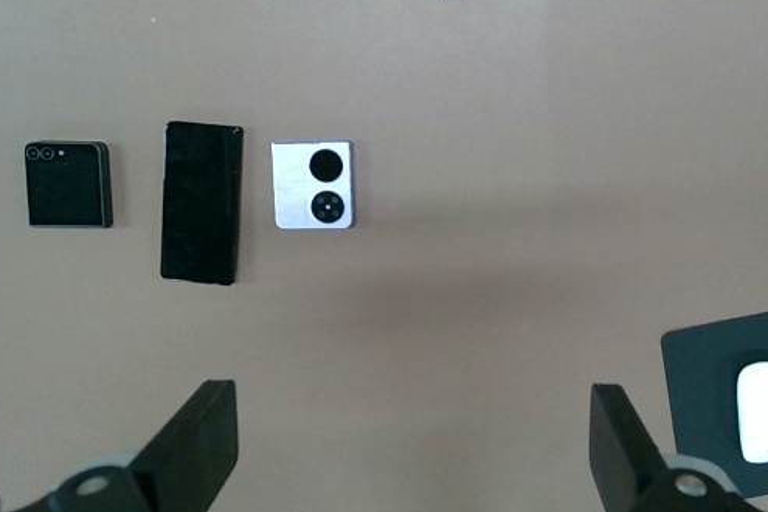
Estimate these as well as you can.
Planning a pinch grasp: is the small black phone at (67,174) narrower than the 5 inches finger gap? Return JSON. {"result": true}
Estimate how far from the lens the small black phone at (67,174) is. Give it in inches. Return JSON. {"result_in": 22.5}
